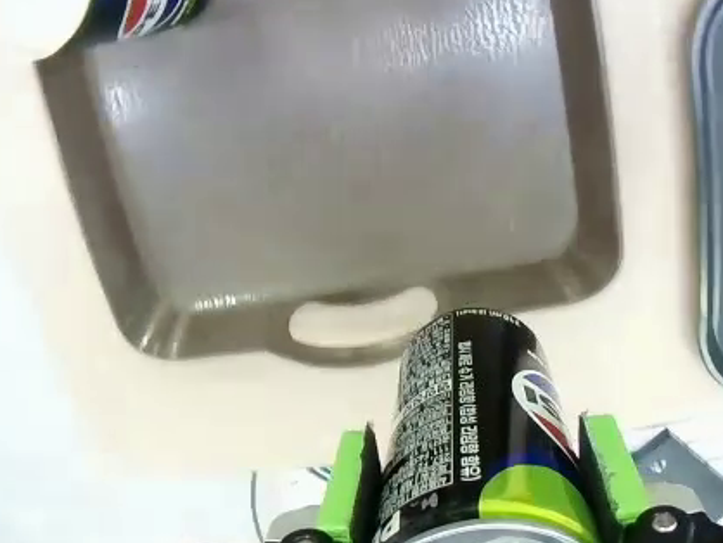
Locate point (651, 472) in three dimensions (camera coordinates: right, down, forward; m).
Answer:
(0.278, 0.199, 0.544)

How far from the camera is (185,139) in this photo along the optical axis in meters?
0.329

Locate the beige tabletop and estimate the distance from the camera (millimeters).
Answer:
[639, 312], 337 millimeters

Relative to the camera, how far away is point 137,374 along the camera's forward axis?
0.404 metres

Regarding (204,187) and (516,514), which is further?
(204,187)

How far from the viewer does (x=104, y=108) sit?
0.327 metres

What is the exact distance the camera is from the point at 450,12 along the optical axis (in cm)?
28.3

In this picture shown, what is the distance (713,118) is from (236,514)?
1.985 feet

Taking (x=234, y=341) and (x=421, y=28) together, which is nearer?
(x=421, y=28)

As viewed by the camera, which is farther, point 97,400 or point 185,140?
point 97,400

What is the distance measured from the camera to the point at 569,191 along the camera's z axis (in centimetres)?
31.2

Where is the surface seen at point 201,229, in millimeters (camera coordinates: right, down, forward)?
(-91, -24, 349)

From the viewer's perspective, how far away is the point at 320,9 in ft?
0.955

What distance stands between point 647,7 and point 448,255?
0.550ft

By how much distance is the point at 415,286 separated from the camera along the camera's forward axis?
0.345 meters

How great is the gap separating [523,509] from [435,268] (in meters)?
0.234

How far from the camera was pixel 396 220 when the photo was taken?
13.05 inches

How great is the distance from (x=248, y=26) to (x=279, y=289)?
0.147 metres
